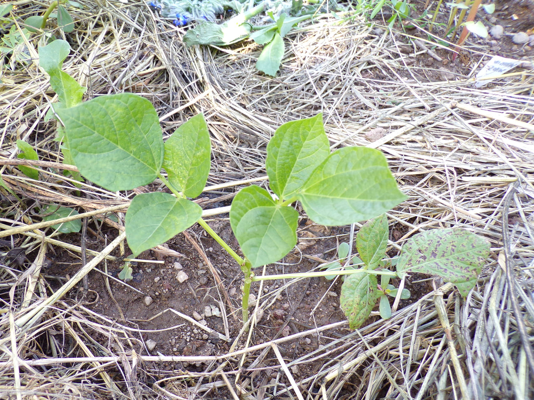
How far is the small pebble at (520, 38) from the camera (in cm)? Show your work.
Edge pixels: (512, 38), (529, 38)
True span ≈ 2.8 cm
Span in pixels = 529 - 512 = 17 px
Focal length ≈ 470 px
Distance from the camera = focal length · true span / span in pixels = 470 · 2.8 / 17 = 77.4 cm
